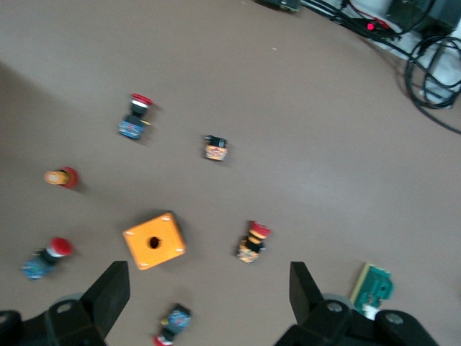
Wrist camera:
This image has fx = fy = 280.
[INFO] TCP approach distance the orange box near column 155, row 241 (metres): 0.310
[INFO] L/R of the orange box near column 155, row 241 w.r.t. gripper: left
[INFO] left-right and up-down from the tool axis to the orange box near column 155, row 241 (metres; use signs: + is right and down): -0.122, 0.078
